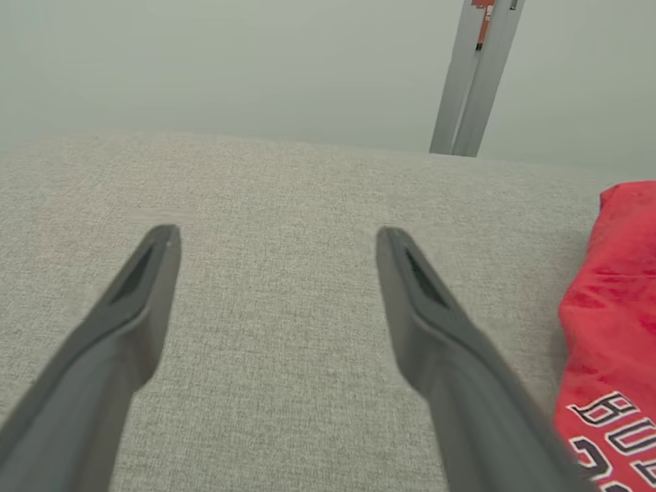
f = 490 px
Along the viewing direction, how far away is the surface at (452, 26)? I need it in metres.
0.698m
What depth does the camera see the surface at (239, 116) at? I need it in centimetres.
77.2cm
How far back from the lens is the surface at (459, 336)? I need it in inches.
3.2in
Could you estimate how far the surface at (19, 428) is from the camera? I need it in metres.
0.058m
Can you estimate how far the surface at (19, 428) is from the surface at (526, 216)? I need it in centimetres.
38.4cm
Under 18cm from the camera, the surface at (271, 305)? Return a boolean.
false
